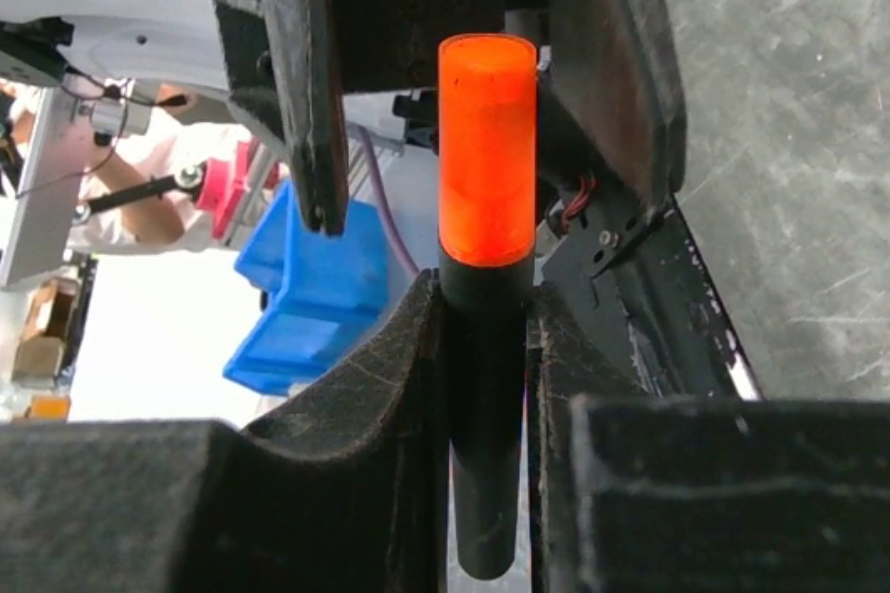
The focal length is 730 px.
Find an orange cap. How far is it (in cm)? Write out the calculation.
Position in the image: (488, 59)
Edges: (487, 34), (487, 267)
Apparent size = 267 − 34 = 233 px
Physical size ≈ 3.7 cm
Depth = focal length × physical size ÷ apparent size = 730 × 3.7 ÷ 233 = 11.6 cm
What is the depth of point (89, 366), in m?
2.546
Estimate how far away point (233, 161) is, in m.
1.415
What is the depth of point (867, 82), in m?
0.357
